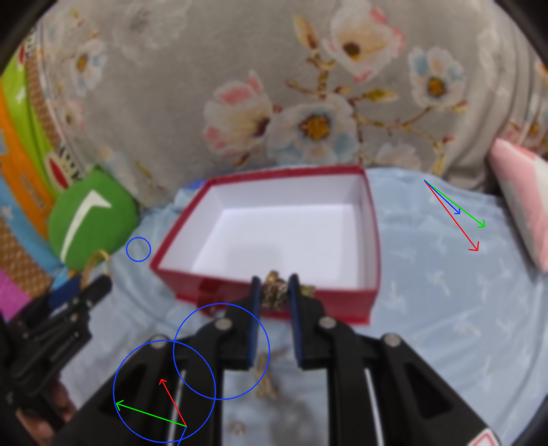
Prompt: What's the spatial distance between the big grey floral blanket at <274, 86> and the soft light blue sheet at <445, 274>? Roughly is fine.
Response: 18 inches

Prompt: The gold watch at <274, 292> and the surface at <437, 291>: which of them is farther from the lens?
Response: the surface at <437, 291>

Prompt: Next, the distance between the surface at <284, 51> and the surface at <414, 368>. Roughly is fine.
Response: 18 inches

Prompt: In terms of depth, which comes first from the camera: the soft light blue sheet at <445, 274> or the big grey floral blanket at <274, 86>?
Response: the soft light blue sheet

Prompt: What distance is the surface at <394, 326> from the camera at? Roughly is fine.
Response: 9 inches

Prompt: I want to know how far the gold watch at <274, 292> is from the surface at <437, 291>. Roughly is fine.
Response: 11 inches

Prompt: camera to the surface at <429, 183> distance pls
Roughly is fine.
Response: 16 inches

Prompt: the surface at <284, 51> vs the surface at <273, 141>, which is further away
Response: the surface at <273, 141>

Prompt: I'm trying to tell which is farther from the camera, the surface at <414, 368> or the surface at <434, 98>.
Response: the surface at <434, 98>

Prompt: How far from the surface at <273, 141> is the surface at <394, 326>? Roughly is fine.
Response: 17 inches

